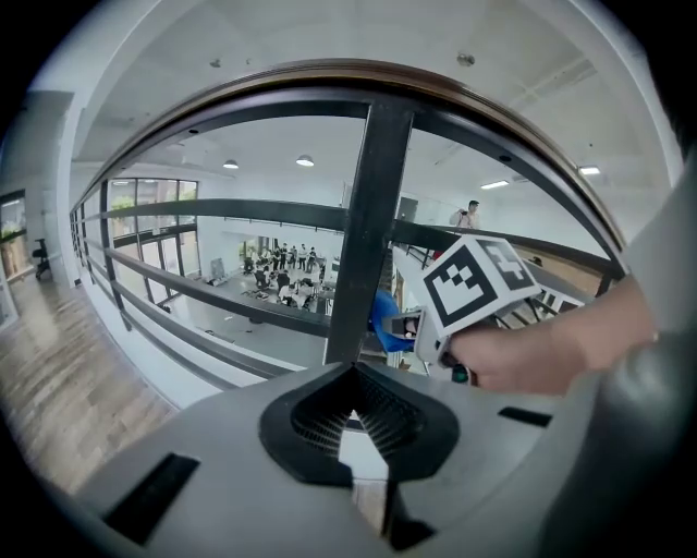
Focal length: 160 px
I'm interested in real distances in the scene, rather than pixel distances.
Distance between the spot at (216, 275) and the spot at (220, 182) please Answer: 13.8 feet
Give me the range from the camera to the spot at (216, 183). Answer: 17.0 feet
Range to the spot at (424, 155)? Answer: 15.2 feet
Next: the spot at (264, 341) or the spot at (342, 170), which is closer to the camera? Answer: the spot at (264, 341)
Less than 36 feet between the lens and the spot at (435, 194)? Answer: yep
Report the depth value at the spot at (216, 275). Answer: 21.2 feet
